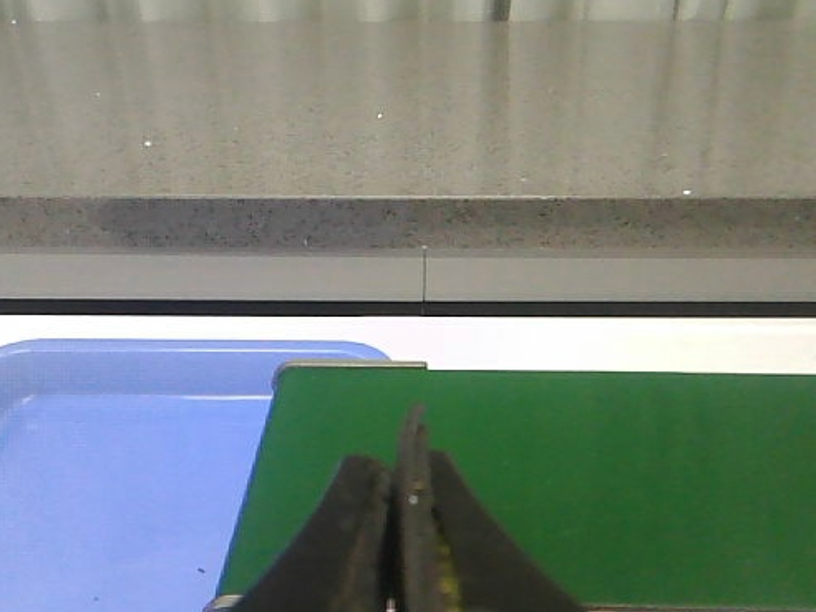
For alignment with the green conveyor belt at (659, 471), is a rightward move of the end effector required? yes
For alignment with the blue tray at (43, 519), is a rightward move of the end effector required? no
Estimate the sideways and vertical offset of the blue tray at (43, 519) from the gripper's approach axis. left by 173 mm / down by 169 mm
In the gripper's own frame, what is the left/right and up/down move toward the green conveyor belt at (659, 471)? right by 117 mm / down by 111 mm
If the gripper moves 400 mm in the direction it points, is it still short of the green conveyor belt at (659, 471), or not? no
